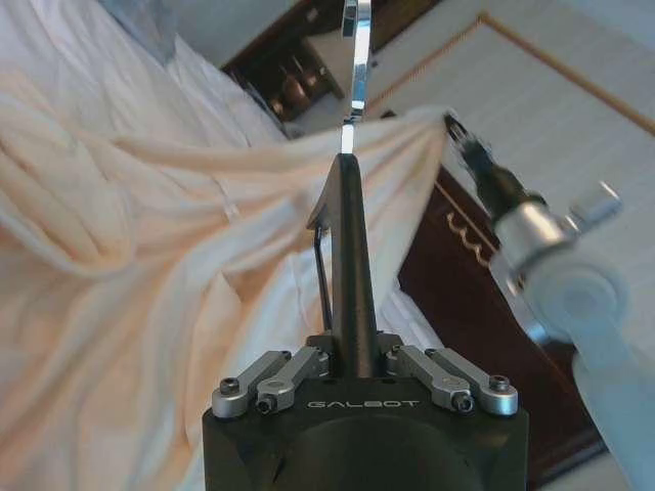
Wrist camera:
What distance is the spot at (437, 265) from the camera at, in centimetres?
193.2 cm
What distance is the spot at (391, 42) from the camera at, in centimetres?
273.8 cm
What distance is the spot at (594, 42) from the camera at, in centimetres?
207.0 cm
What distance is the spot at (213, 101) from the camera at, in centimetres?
120.3 cm
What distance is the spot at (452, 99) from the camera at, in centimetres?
232.4 cm
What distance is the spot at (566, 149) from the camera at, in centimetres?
191.5 cm
